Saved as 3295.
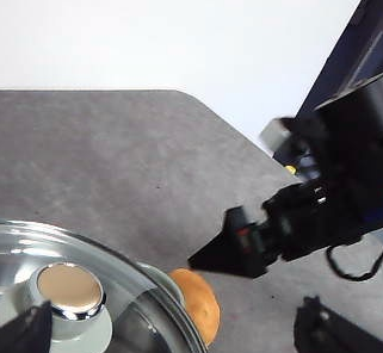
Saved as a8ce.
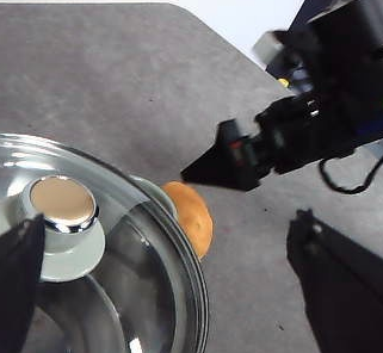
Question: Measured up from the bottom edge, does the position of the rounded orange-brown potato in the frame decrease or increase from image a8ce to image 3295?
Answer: decrease

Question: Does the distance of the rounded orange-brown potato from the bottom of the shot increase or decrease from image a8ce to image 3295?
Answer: decrease

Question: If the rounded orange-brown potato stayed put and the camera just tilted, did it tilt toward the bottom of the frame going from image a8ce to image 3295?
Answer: no

